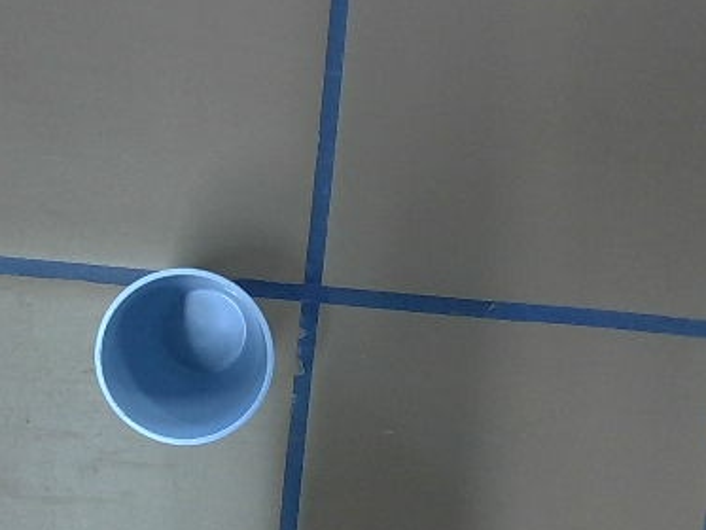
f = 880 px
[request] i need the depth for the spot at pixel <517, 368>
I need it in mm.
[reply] 500 mm.
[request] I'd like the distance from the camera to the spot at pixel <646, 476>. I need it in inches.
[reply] 20.0 in.
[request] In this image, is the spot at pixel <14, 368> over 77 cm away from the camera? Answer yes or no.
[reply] No.
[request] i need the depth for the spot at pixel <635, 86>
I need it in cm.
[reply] 50.1 cm.
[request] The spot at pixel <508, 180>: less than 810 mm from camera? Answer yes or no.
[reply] Yes.
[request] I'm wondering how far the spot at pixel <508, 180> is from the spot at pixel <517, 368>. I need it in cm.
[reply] 10.4 cm.
